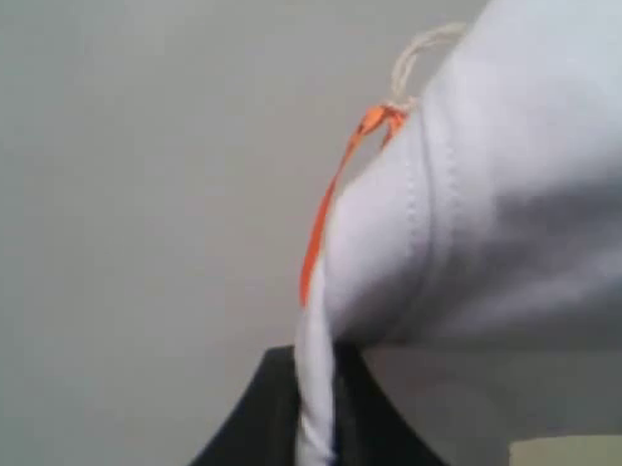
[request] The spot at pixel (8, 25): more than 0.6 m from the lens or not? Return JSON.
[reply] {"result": false}
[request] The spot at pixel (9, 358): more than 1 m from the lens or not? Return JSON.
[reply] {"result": false}
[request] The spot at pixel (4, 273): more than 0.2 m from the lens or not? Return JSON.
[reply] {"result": true}
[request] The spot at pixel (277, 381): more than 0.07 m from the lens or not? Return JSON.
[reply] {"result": true}
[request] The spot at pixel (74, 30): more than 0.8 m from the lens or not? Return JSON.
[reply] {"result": false}
